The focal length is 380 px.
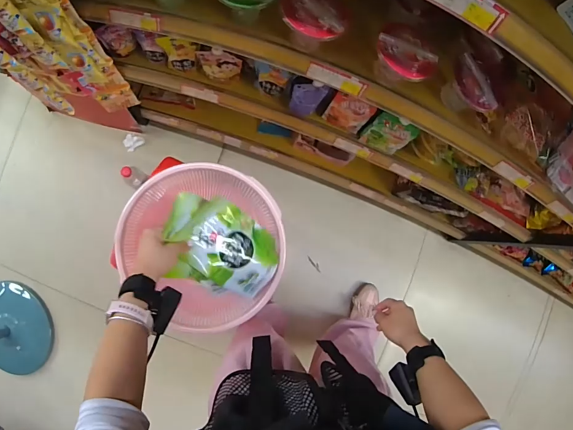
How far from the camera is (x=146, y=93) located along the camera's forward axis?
1.063 m

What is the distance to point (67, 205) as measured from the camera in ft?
3.806

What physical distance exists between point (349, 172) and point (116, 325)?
85.0 centimetres

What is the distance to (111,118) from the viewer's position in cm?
115.3

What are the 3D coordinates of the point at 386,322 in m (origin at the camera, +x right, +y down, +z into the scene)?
(0.164, 0.165, 0.572)

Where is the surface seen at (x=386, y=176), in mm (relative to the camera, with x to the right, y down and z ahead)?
(303, -120, 1111)

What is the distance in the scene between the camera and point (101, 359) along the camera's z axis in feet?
1.181

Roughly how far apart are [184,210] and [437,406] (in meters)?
0.448

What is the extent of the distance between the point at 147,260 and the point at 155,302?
0.200 feet

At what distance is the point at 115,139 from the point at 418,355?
1119mm

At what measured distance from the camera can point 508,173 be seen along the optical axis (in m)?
0.595

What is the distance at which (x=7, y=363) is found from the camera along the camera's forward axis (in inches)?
41.15

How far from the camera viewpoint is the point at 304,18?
44.0cm

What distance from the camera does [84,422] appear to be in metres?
0.286

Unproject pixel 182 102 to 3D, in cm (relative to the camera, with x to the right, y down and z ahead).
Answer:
(-29.9, -34.2, 106.8)

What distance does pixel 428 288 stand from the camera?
1.294 meters

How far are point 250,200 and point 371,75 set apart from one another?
0.366 meters

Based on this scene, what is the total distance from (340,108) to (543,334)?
147.5 cm
